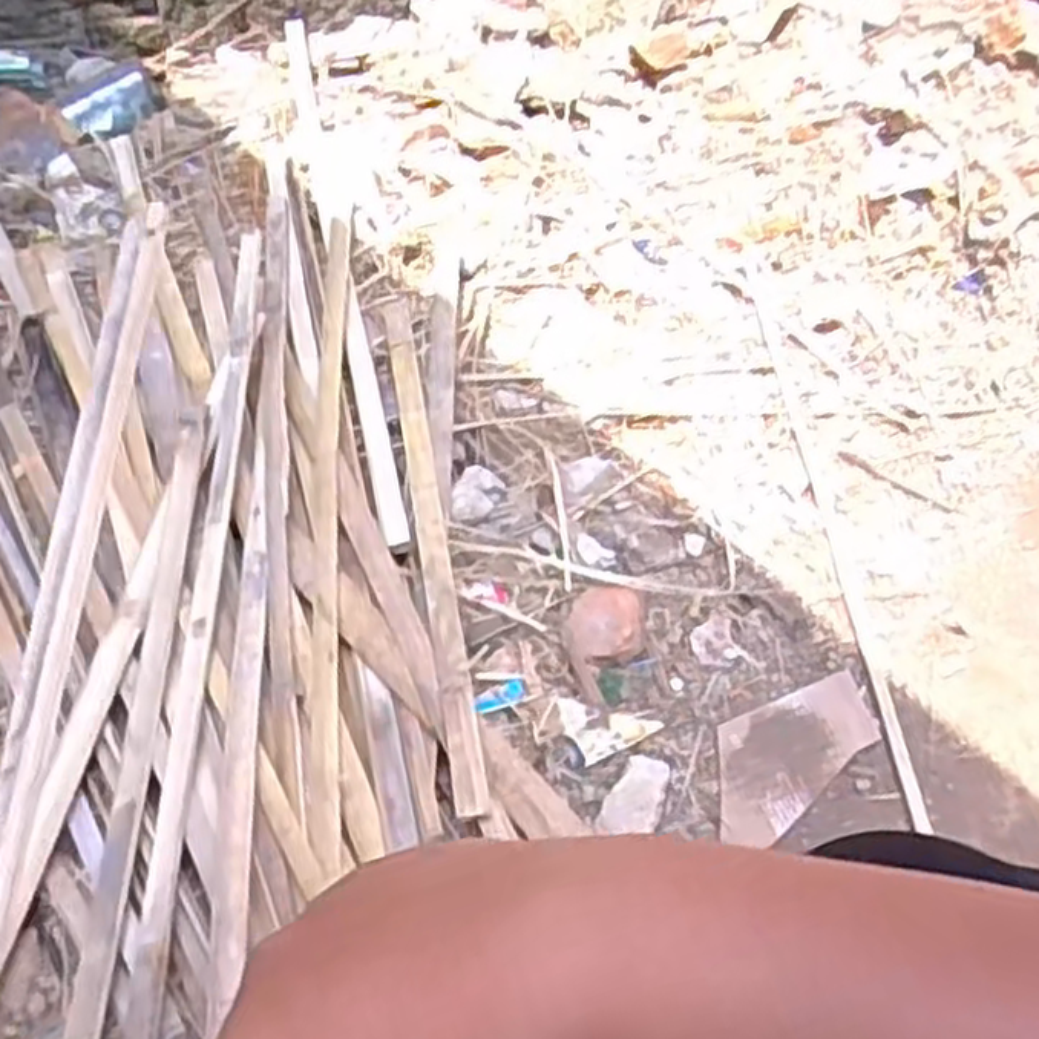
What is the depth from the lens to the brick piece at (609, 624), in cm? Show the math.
Edges: (564, 624), (644, 624)
Real span across the view ≈ 6.6 cm
Span in the image = 644 - 564 = 80 px
Focal length ≈ 1080 px
Distance from the camera = focal length × real span / span in the image = 1080 × 6.6 / 80 = 89.1 cm
